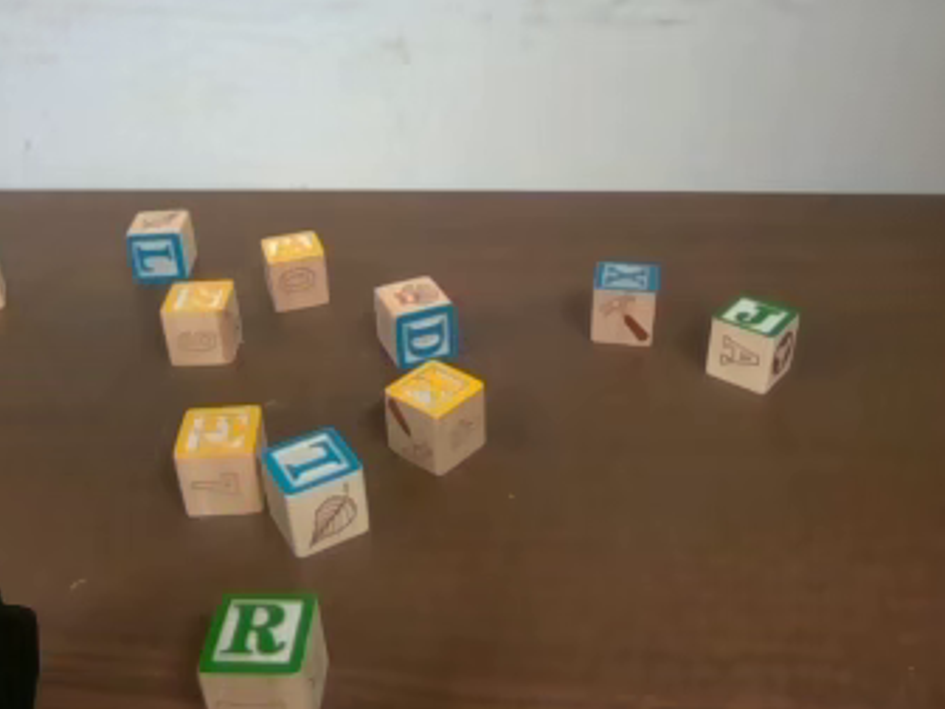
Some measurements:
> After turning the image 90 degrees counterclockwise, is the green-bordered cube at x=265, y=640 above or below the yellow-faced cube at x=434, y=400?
Below.
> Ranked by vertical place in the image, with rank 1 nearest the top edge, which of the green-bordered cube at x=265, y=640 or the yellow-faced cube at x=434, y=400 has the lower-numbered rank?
The yellow-faced cube.
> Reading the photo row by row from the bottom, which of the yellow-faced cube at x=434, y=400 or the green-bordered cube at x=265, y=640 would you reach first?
The green-bordered cube.
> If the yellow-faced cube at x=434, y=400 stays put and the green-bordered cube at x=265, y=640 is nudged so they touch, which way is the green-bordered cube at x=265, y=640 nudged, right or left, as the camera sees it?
Right.
